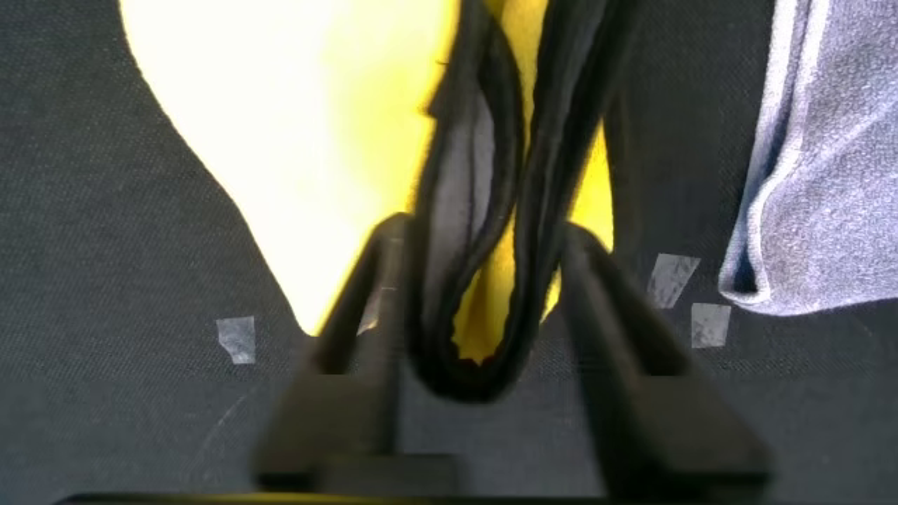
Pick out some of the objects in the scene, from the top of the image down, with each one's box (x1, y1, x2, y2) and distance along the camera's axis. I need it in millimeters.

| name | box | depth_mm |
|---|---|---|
| gray towel | [718, 0, 898, 316] | 191 |
| gray tape piece | [647, 254, 700, 309] | 212 |
| gray tape piece | [692, 303, 731, 348] | 224 |
| gray tape piece | [216, 316, 255, 365] | 213 |

